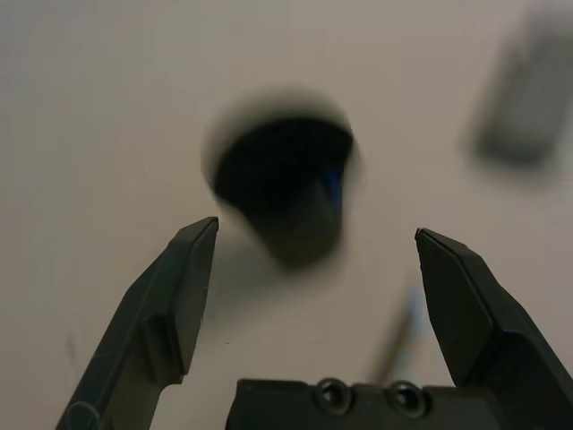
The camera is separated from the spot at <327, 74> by 380 mm.
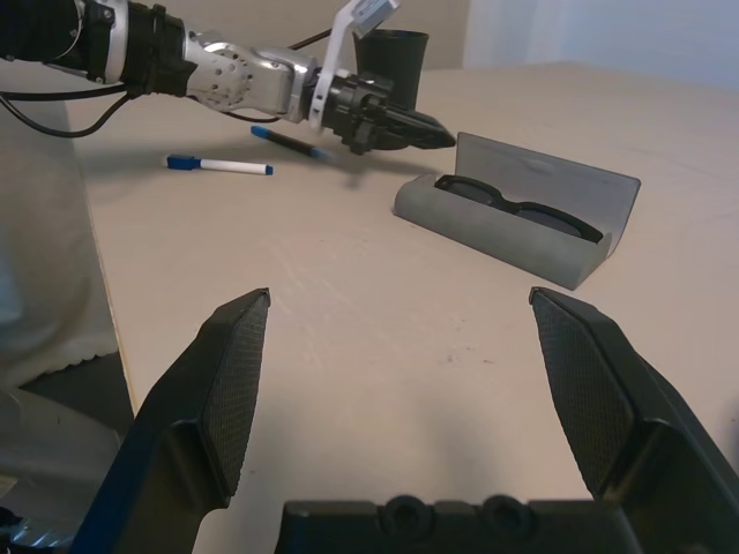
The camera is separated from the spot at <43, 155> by 883 mm.
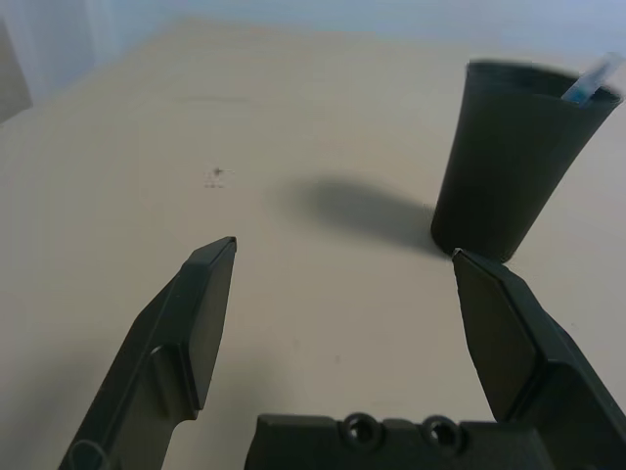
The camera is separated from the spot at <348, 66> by 727 mm.
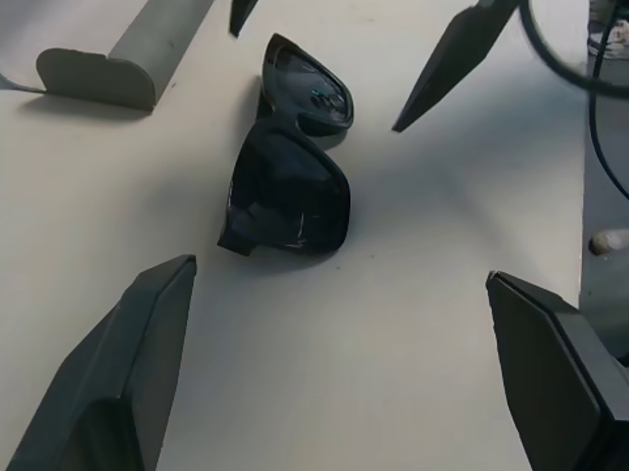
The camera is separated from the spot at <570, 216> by 284 mm.
